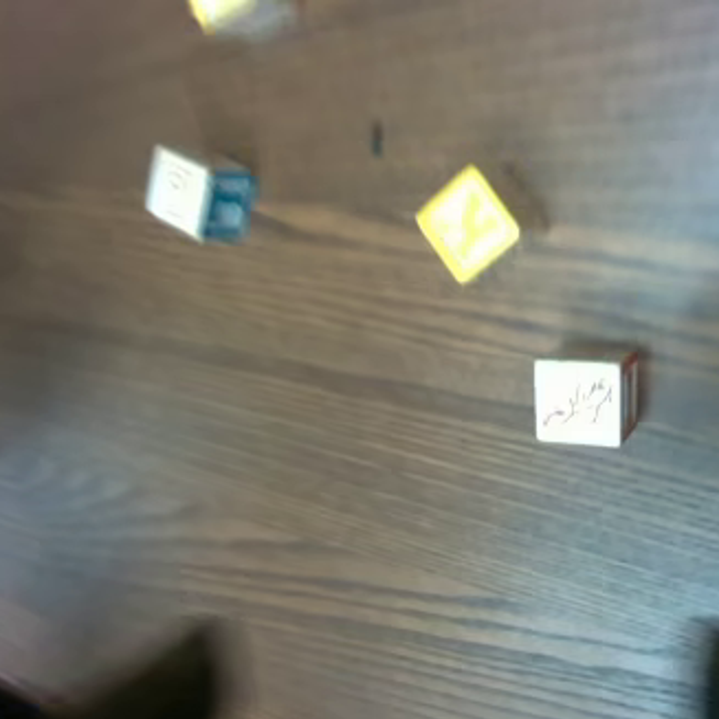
**Question:** need width of the yellow block at <469, 227>
[cm] Roughly is fine. Number only.
**Answer:** 3

